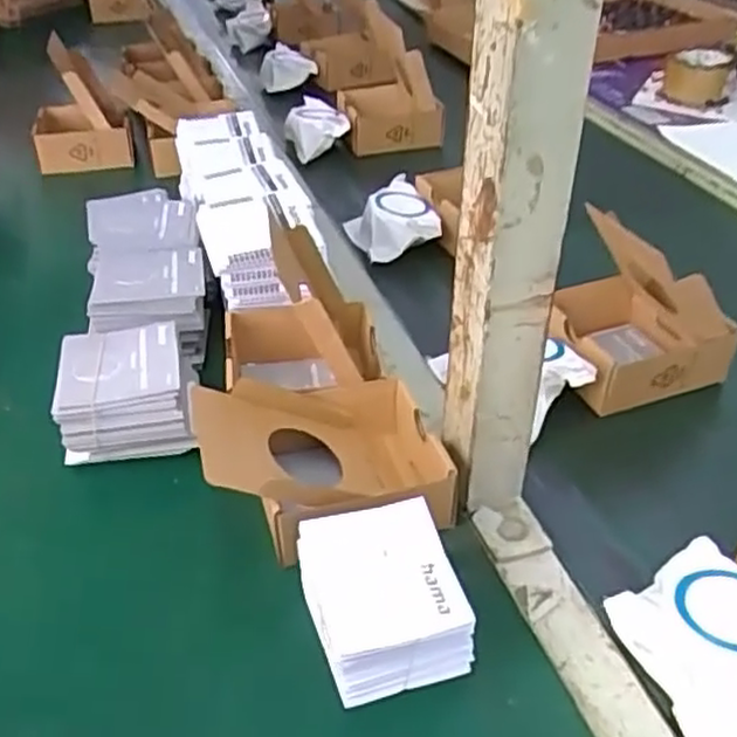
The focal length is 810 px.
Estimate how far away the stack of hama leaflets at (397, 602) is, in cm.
43.3
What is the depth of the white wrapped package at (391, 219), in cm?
82.1
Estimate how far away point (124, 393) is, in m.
0.553
